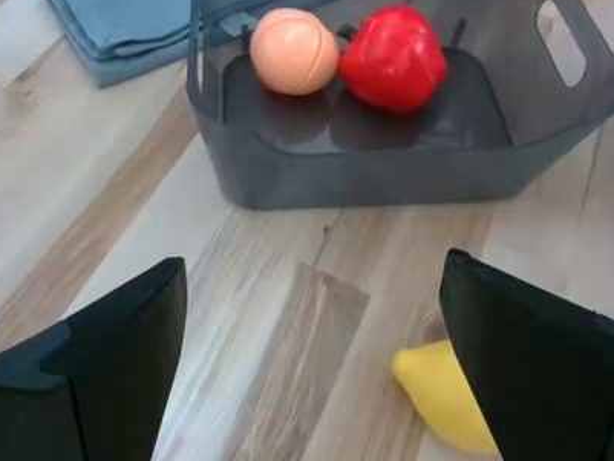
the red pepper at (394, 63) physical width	0.056 m
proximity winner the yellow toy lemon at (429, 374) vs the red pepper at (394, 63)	the yellow toy lemon
